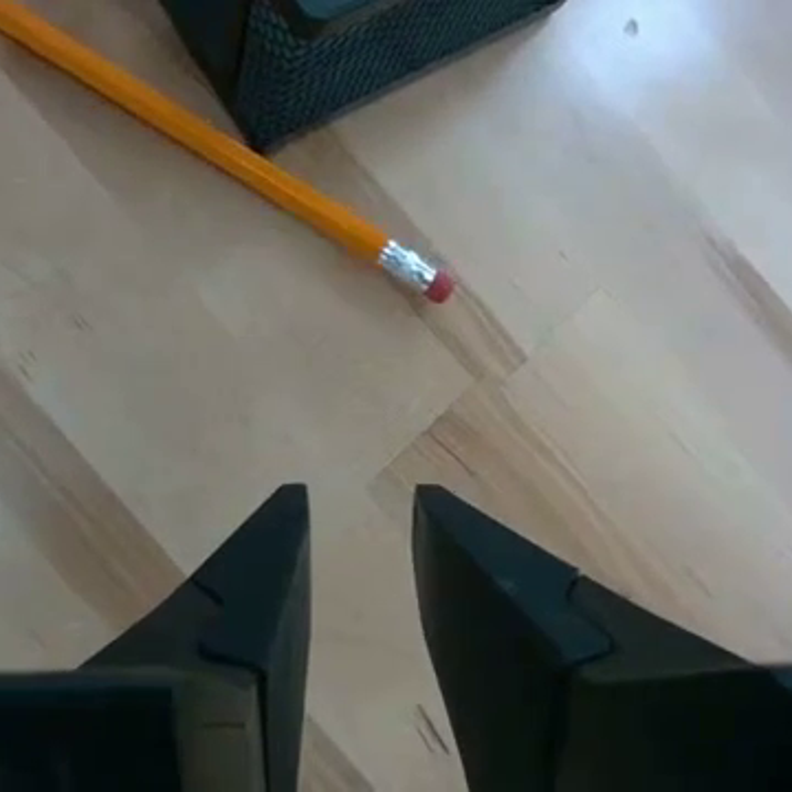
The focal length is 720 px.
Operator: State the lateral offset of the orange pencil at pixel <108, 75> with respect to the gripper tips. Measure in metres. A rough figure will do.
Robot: left 0.06
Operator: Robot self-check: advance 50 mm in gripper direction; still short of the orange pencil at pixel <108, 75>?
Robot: yes
